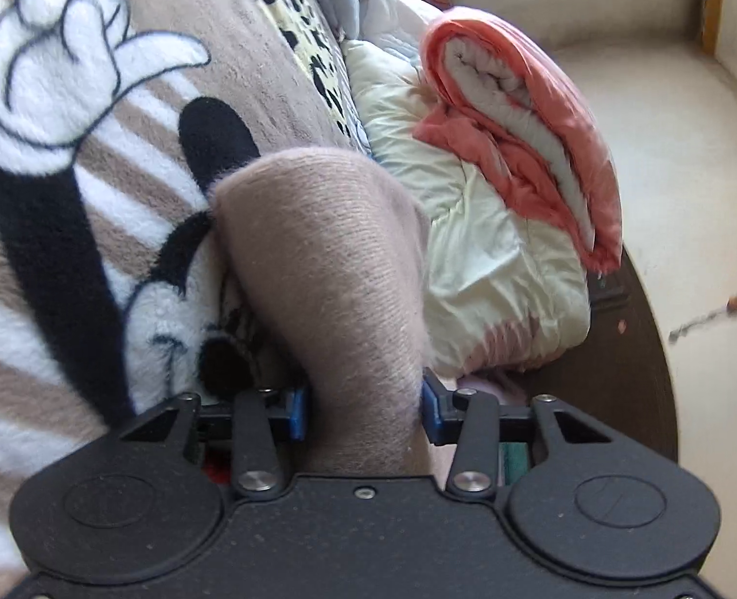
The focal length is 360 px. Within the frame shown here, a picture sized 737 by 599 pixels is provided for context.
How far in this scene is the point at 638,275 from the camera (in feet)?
2.56

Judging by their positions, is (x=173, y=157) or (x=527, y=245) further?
(x=527, y=245)

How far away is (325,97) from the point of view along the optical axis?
322mm

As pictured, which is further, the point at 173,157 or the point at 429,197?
the point at 429,197

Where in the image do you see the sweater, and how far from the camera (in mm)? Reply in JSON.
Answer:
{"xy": [334, 288], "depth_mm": 103}

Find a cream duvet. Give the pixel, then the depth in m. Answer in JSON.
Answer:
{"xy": [490, 269], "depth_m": 0.429}

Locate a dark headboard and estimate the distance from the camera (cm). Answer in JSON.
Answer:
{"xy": [626, 366], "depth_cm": 69.1}

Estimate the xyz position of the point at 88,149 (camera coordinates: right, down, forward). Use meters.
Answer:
(-0.076, -0.040, 0.070)

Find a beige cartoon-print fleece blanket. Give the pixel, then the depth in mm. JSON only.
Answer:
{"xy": [72, 181], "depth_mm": 65}

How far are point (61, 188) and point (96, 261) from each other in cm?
2.1

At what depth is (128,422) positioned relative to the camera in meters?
0.07

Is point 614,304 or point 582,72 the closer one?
point 614,304

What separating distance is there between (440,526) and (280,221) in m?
0.09

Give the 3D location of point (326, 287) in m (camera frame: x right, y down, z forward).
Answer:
(-0.012, -0.003, 0.103)

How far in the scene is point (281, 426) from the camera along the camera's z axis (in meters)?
0.09

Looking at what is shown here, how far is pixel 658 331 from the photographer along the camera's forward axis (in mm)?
714

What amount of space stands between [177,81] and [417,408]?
0.15 metres

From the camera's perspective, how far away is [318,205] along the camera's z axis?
0.10 meters

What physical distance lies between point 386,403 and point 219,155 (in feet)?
0.38

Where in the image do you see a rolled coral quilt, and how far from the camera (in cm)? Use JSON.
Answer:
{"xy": [524, 137], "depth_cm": 49.7}

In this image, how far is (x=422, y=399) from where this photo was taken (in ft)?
0.38

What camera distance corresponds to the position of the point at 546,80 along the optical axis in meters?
0.45
